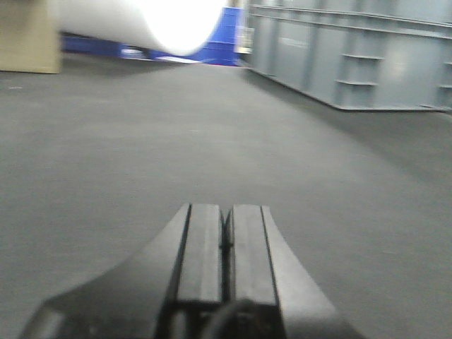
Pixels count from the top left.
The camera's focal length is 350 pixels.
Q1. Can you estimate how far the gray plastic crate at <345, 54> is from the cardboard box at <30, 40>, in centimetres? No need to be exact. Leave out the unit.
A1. 75

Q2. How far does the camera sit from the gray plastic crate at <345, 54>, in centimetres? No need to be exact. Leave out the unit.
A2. 84

